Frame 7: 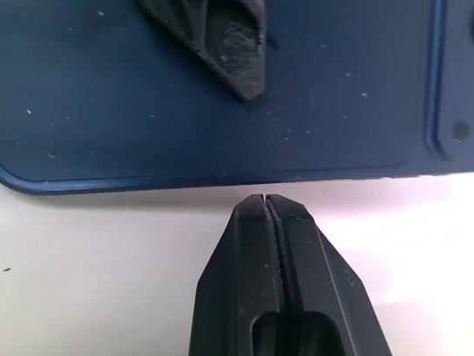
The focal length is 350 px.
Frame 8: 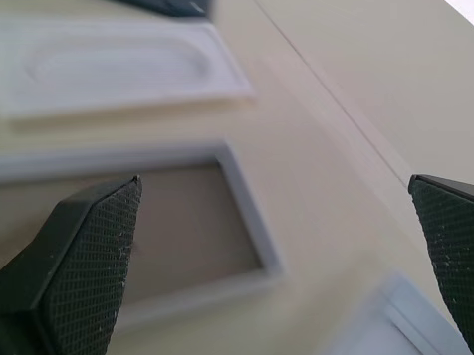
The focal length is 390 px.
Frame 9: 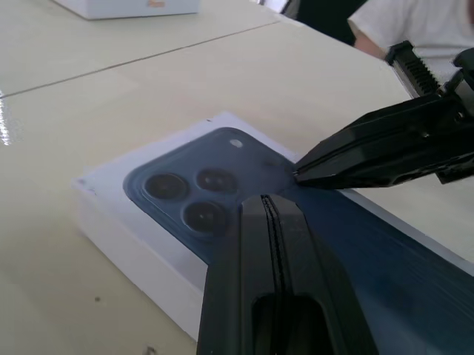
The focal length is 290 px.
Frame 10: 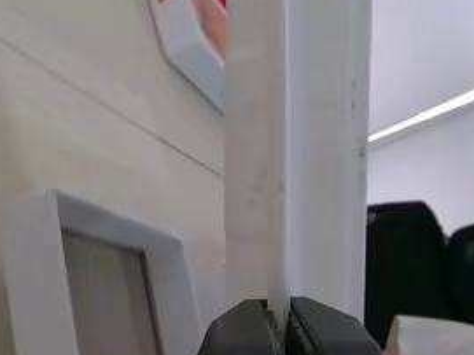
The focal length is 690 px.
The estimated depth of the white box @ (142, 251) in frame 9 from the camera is 9 cm.
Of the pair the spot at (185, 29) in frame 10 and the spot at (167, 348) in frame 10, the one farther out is the spot at (185, 29) in frame 10.
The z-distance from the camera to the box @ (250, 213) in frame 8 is 23 cm.
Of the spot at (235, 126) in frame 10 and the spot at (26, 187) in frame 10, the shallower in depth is the spot at (235, 126) in frame 10.
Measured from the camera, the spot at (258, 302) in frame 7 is 6 cm away.
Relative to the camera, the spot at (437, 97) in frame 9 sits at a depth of 12 cm.
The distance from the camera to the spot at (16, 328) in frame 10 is 20 cm.
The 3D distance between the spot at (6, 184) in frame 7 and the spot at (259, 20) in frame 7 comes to 7 cm.
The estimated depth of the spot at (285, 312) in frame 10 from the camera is 9 cm.
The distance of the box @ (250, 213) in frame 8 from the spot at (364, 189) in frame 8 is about 11 cm.
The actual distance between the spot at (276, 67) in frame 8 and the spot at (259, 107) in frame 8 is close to 6 cm.
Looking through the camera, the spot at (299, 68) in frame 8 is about 36 cm away.
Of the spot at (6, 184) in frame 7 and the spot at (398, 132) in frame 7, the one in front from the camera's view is the spot at (6, 184) in frame 7.
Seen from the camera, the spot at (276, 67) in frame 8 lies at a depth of 35 cm.
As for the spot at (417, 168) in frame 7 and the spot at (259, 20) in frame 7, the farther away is the spot at (417, 168) in frame 7.
